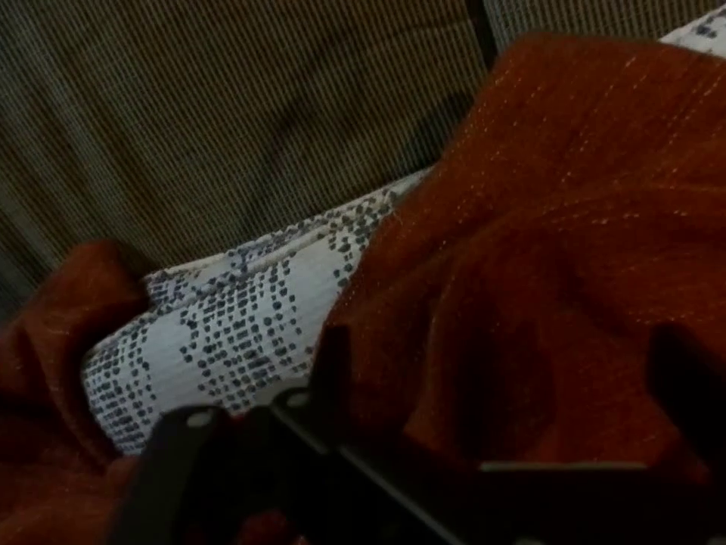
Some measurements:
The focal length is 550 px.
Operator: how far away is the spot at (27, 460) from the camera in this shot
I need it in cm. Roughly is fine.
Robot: 47
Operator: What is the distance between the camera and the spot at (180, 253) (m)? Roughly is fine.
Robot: 0.51
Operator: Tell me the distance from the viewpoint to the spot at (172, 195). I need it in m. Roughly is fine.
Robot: 0.49
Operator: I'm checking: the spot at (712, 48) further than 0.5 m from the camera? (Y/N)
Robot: N.
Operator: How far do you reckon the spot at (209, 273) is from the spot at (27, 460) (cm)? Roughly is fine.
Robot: 22
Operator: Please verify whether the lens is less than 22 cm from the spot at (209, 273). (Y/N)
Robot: N.
